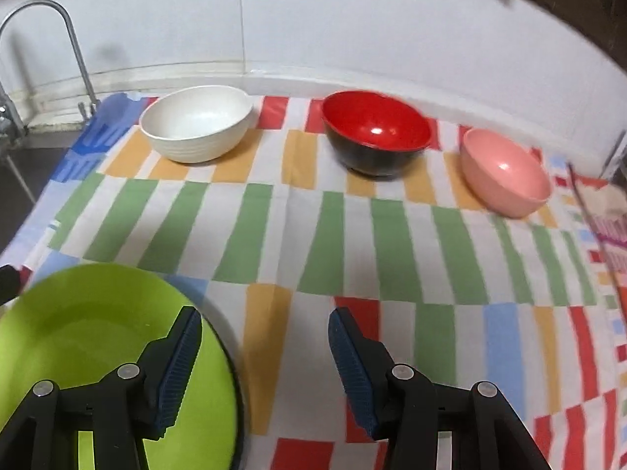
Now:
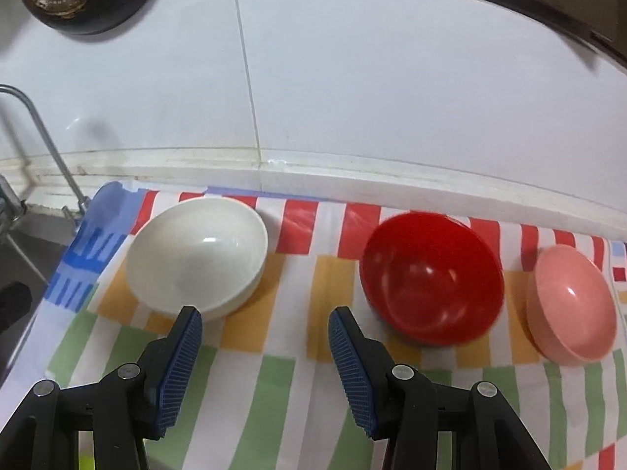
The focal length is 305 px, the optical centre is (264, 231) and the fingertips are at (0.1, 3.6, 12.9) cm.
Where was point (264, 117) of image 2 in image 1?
[251, 36]
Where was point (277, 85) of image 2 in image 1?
[262, 13]
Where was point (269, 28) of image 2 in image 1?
out of view
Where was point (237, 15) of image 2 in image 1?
out of view
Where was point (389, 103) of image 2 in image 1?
[345, 26]
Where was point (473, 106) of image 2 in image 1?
[410, 30]
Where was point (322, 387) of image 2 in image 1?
[296, 204]
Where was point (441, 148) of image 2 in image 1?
[387, 60]
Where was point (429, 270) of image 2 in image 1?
[376, 129]
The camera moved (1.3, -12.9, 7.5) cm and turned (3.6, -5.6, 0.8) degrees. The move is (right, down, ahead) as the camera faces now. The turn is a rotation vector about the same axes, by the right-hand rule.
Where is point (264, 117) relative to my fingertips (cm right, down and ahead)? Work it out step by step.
Same point in image 1: (251, 36)
Lens distortion: too large to triangulate
Estimated depth ≈ 30.3 cm
Right of the camera ≈ 0.0 cm
Down from the camera ≈ -11.9 cm
From the fingertips = (right, down, depth) - fingertips = (0.0, -11.9, 30.3) - (0.1, 3.6, 12.9) = (-0.1, -15.5, 17.4) cm
Would closing now pinch that exact spot? no
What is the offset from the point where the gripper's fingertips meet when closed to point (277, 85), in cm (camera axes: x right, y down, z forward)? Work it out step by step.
Same point in image 1: (262, 13)
Lens distortion: too large to triangulate
Estimated depth ≈ 27.3 cm
Right of the camera ≈ 1.2 cm
Down from the camera ≈ -14.3 cm
From the fingertips = (right, down, depth) - fingertips = (1.2, -14.3, 27.3) - (0.1, 3.6, 12.9) = (1.1, -17.9, 14.4) cm
Would closing now pinch that exact spot? no
